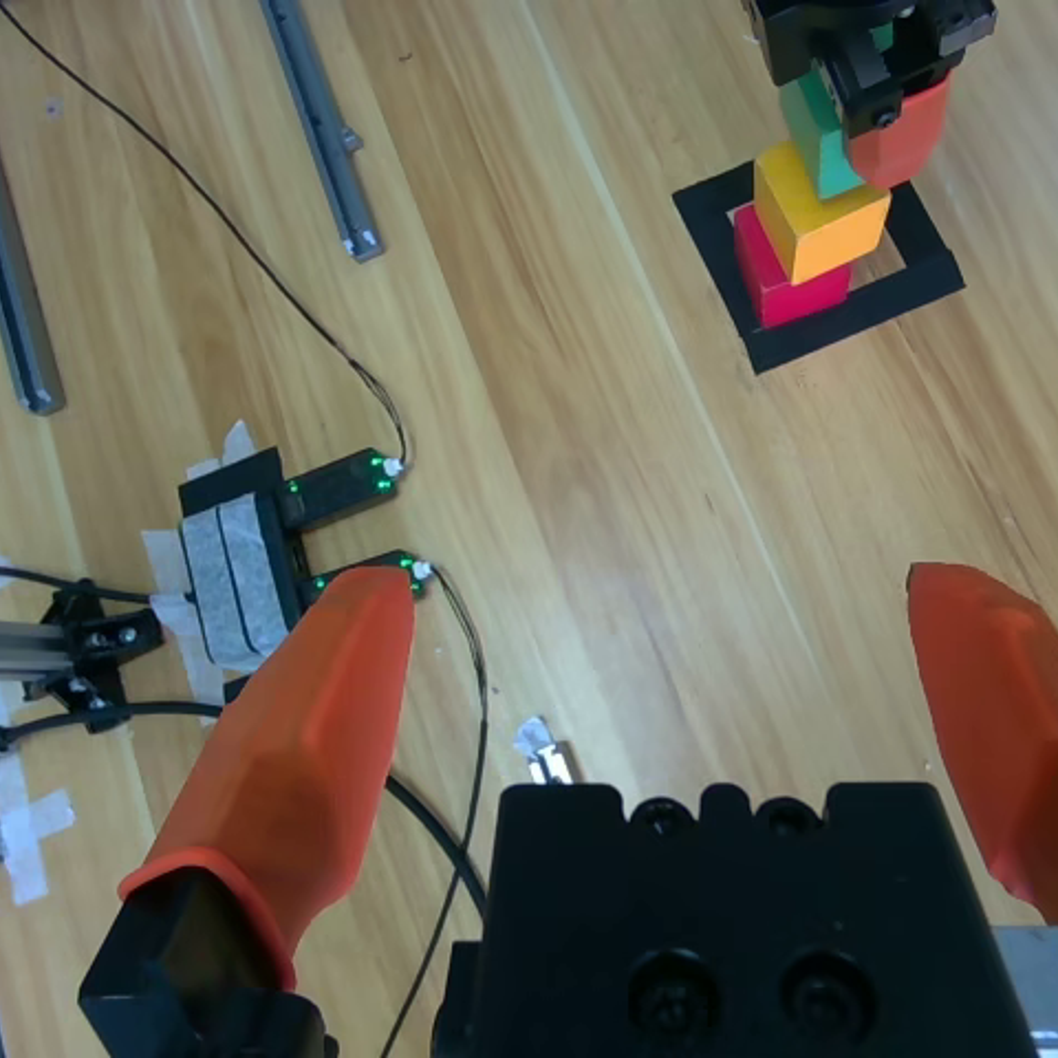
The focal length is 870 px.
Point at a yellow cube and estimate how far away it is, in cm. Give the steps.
Pixel: (816, 236)
Opposite edges: (792, 142), (850, 258)
Size in pixels = sqrt((850 - 792)^2 + (258 - 142)^2) = 130 px
True size ≈ 5.0 cm
Distance from the camera = focal length * true size / size in pixels = 870 * 5.0 / 130 = 33.5 cm
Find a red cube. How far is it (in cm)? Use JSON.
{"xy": [783, 303], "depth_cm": 38.1}
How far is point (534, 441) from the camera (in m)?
0.41
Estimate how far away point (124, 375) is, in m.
0.45
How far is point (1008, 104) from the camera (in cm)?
40.1
